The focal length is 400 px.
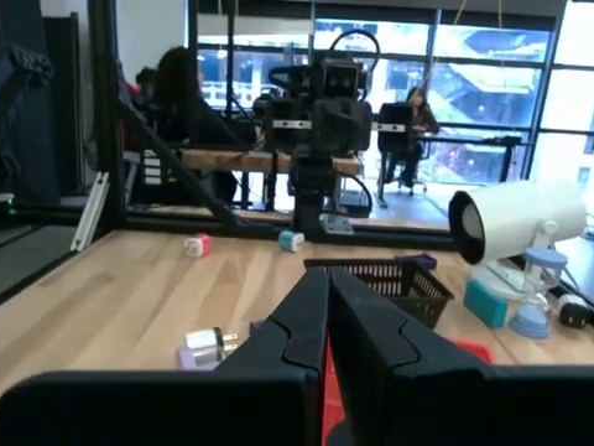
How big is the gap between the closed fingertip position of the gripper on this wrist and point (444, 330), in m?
0.420

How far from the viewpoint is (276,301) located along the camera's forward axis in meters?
0.522

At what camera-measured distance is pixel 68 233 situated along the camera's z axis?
0.722 m

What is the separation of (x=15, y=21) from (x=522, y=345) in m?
3.627

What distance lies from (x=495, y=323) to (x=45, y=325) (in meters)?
0.520

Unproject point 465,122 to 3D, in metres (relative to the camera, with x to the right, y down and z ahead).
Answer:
(1.672, -0.998, 3.971)

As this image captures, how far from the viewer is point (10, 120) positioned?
28.49 inches

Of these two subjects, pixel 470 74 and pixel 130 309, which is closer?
pixel 130 309

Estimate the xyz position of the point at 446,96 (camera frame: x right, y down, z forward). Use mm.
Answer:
(1463, -1243, 3934)

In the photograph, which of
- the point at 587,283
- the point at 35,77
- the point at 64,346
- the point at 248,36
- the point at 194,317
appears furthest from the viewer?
the point at 248,36

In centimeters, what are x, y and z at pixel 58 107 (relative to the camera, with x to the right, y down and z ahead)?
(-200.2, -97.2, 335.3)

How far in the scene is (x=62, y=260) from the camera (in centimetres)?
60.7

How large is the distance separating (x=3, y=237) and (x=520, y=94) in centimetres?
433.6

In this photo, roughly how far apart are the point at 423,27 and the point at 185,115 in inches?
117.19

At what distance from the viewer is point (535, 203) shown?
53.3 centimetres

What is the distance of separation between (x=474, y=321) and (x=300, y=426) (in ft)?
1.727

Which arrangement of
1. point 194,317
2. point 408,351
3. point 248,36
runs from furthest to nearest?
point 248,36, point 194,317, point 408,351

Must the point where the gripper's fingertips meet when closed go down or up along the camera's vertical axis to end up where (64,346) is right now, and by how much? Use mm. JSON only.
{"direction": "down", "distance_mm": 107}

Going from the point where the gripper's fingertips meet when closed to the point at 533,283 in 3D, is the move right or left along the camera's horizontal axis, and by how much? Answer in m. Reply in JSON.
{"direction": "right", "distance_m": 0.271}

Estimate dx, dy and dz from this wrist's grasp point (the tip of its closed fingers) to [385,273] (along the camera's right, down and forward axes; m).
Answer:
(0.109, 0.050, 0.435)

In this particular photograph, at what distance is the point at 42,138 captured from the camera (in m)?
3.099

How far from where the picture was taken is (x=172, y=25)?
336.8cm

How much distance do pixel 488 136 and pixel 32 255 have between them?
4195 millimetres

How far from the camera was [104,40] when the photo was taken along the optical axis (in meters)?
0.653

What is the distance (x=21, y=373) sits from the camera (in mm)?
363

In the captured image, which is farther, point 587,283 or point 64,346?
point 587,283

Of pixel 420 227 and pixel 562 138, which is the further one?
pixel 562 138
